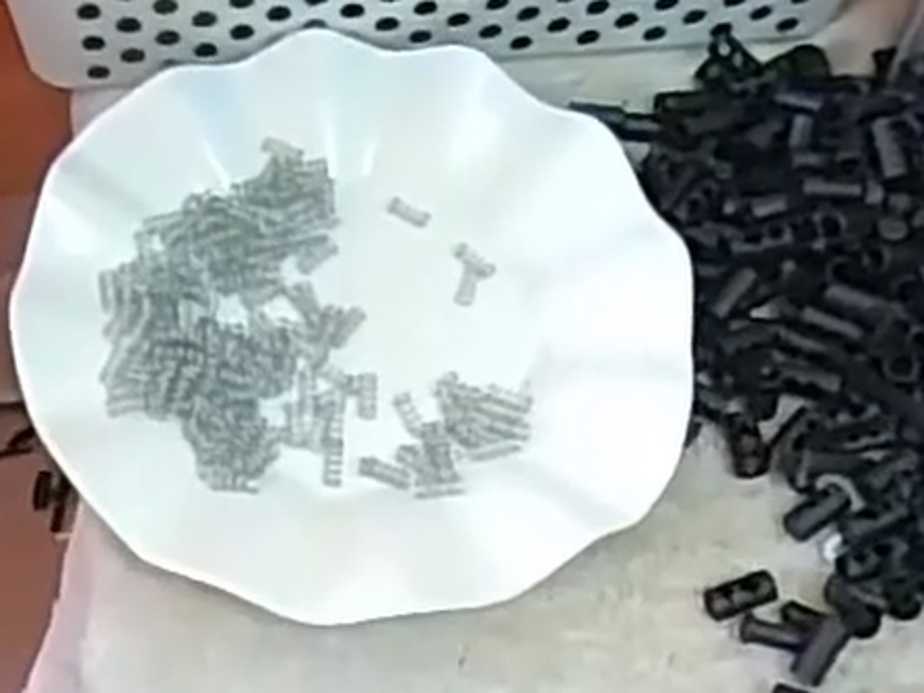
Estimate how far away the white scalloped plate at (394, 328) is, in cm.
42.1
